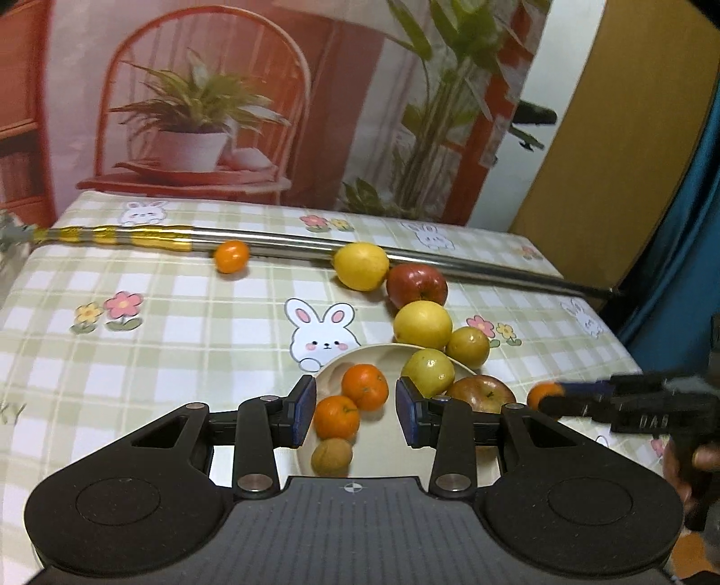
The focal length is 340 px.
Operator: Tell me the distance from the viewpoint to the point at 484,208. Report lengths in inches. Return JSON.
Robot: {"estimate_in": 48}
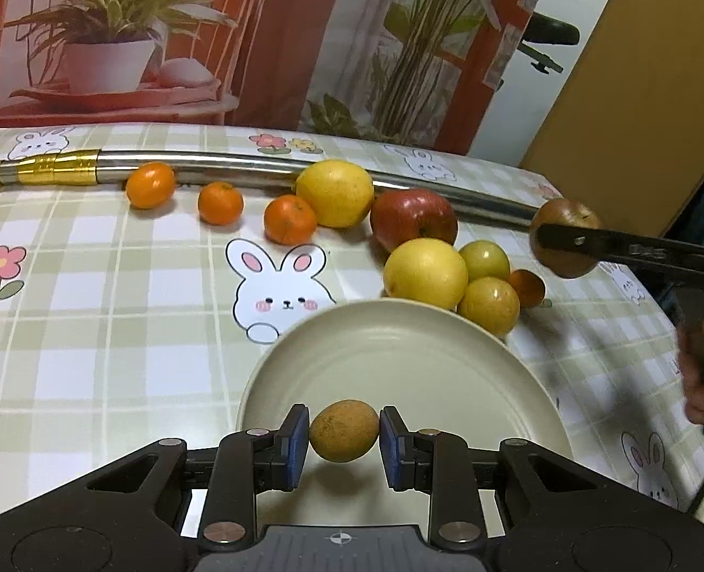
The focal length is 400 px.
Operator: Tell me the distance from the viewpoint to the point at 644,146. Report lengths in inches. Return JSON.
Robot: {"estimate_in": 21}
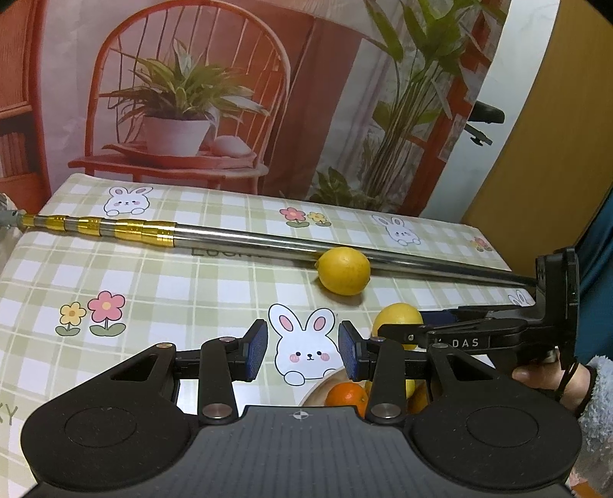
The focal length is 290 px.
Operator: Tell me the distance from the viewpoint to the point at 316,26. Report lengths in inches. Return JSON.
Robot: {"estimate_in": 16}
